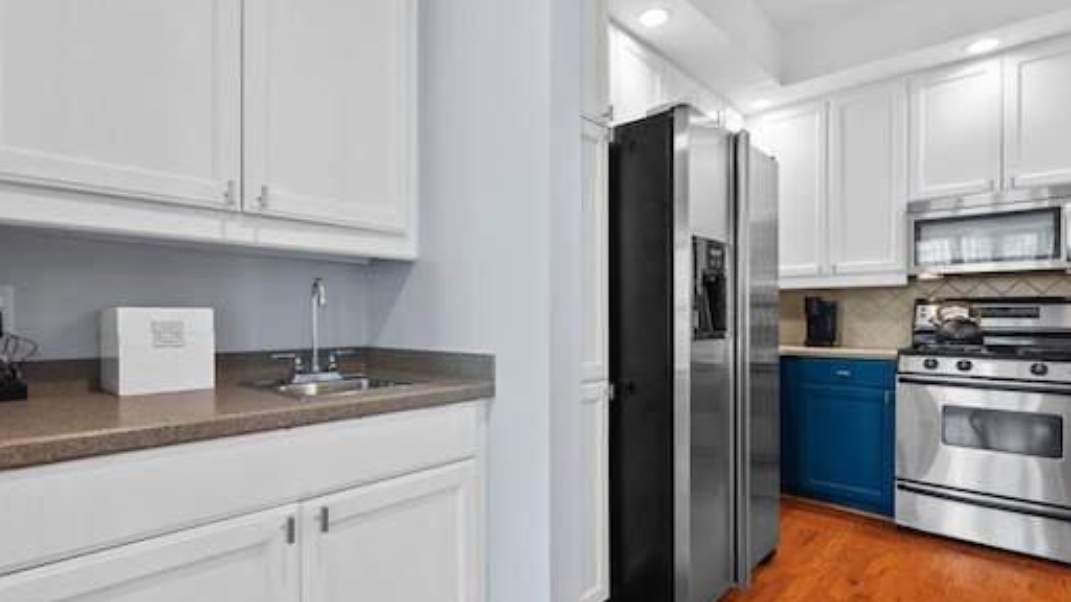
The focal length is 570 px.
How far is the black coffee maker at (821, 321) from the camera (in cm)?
367.8
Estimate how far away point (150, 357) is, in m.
1.434
